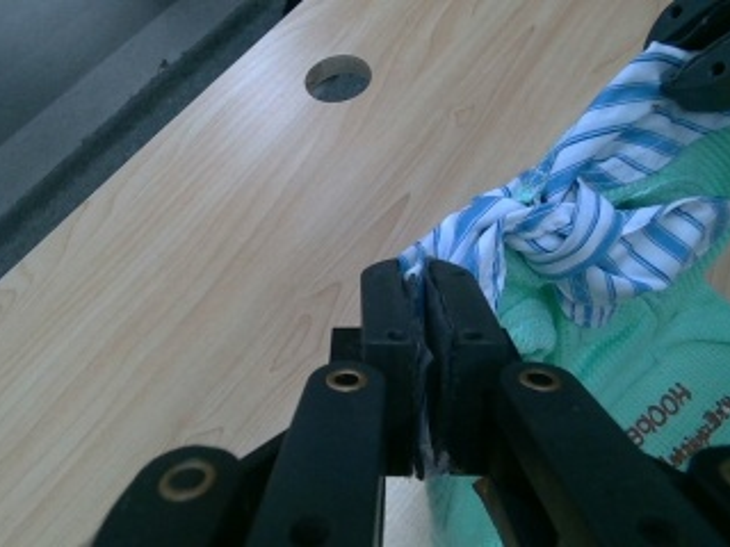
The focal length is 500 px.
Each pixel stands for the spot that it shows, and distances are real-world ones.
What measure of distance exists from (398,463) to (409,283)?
3.6cm

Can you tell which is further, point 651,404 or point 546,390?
point 651,404

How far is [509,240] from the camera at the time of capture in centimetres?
10.8

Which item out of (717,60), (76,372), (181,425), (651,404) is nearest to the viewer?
(717,60)

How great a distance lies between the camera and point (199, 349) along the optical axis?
0.896 feet

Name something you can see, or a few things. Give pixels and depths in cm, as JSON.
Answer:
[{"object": "cloth", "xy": [480, 242], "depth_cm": 9.8}, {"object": "knot", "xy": [562, 215], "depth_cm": 10.3}]

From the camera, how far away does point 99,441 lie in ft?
0.839

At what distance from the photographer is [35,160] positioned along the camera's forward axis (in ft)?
3.748

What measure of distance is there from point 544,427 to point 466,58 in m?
0.345

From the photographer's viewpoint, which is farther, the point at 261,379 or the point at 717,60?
the point at 261,379

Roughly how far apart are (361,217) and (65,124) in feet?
3.916

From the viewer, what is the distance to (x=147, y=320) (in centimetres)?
28.6

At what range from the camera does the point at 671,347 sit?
0.230m

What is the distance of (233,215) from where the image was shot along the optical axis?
1.028 ft

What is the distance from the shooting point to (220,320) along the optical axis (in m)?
0.280

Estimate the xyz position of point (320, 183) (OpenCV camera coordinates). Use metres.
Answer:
(-0.029, -0.058, 0.317)

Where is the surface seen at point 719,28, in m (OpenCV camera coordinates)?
(0.090, -0.062, 0.125)
